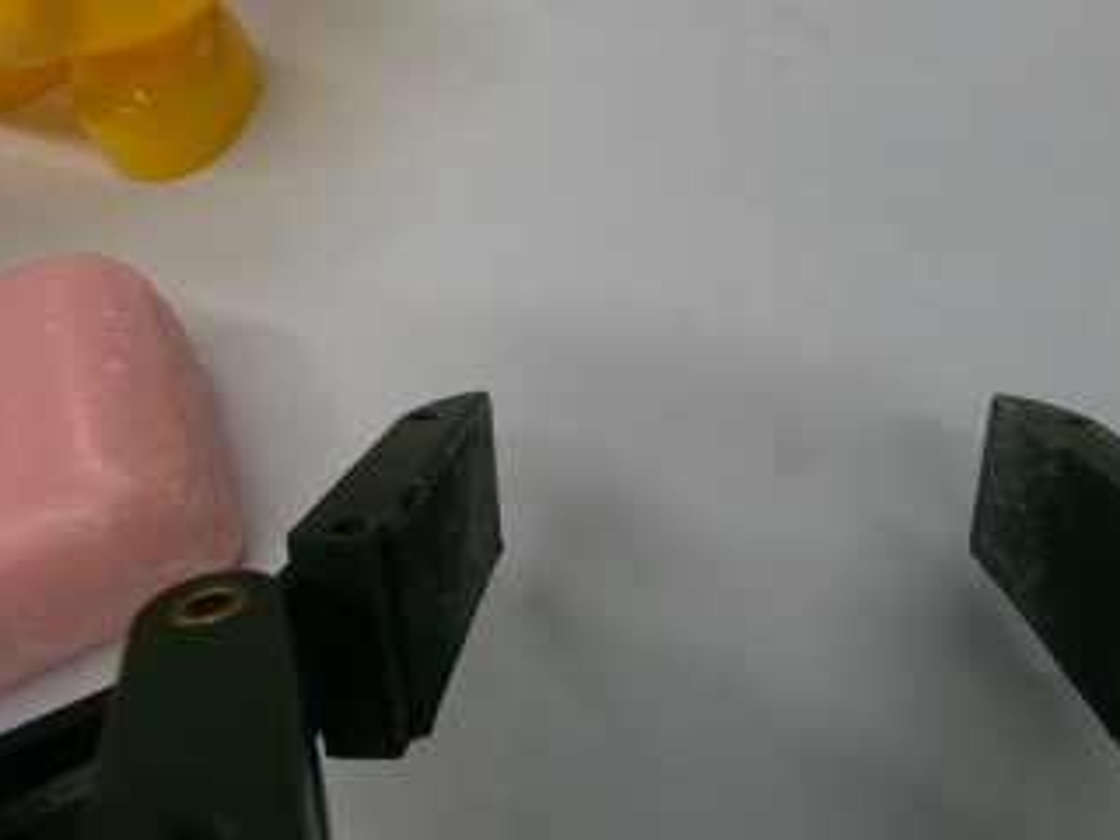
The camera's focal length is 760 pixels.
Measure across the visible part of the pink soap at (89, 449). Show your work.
Real size ≈ 5.5 cm
Opposite edges: (89, 257), (89, 645)
Size in pixels = 645 - 257 = 388 px
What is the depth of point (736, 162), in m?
0.16
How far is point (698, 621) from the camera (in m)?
0.11
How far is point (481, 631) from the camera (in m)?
0.11
